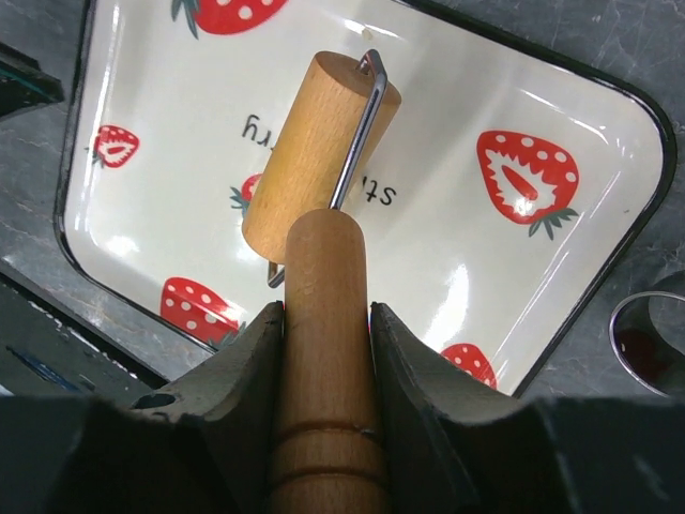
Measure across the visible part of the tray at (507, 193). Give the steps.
Physical span ≈ 38.1 cm
Opposite edges: (69, 135), (642, 224)
Apparent span = √((642 - 69)² + (224 - 135)²) = 580 px
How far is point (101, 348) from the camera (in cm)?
40.7
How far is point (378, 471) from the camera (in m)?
0.10
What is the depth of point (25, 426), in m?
0.03
